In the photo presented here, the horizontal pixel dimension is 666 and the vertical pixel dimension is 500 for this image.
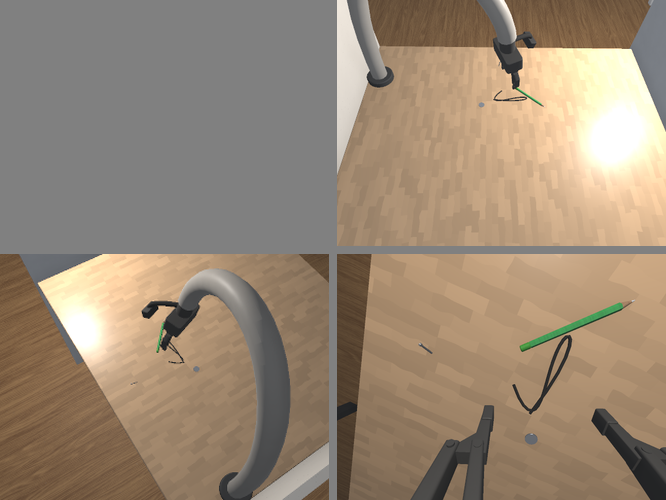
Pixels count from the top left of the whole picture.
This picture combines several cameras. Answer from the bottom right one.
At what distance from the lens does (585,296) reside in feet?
0.54

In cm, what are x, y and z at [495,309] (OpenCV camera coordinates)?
(-0.8, -8.5, 18.3)

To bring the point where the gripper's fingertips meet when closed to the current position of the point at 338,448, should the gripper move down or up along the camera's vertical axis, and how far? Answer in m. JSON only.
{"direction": "down", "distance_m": 0.625}

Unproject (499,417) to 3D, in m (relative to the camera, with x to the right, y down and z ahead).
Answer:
(-0.003, 0.064, 0.229)

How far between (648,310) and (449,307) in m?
0.23

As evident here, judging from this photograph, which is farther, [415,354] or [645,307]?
[415,354]

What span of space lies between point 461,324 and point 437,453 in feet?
0.77

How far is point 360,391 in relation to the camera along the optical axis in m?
0.25

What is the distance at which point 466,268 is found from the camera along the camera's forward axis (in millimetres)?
174

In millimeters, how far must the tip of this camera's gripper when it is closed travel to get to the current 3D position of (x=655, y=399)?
178

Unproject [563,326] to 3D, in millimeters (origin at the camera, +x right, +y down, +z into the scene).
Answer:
(75, -62, 178)

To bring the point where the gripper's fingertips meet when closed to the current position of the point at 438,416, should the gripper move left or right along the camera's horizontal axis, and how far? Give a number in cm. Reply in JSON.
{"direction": "left", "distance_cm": 13.8}

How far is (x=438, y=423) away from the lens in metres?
0.25

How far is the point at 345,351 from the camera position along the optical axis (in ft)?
3.34

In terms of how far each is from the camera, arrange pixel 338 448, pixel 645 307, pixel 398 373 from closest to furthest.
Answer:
pixel 645 307
pixel 398 373
pixel 338 448

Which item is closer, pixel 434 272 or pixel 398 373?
pixel 434 272

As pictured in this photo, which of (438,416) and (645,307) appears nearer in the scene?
(645,307)

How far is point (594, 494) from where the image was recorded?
24.7 centimetres

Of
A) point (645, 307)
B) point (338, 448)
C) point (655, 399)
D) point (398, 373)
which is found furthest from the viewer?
point (338, 448)

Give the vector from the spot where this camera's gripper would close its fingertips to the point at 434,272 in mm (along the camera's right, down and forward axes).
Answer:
(-116, -158, 63)

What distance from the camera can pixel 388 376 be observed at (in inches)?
9.29

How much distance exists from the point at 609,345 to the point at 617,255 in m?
0.09

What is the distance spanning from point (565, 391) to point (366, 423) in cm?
35.5

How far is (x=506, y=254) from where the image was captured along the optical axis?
16.5 cm

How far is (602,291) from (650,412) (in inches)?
6.65

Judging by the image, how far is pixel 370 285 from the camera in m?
0.20

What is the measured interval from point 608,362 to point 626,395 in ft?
0.17
